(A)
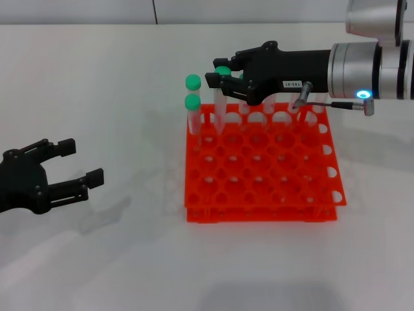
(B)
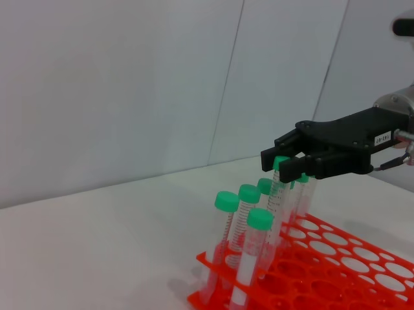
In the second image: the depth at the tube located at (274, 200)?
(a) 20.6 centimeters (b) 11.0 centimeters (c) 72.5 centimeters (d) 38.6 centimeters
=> d
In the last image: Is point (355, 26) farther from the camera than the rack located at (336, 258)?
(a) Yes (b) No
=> a
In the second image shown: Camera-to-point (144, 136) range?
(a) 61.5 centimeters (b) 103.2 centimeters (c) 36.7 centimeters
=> a
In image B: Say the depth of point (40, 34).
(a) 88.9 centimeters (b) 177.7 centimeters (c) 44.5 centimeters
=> c
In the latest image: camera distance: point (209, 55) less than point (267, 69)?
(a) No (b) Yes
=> b
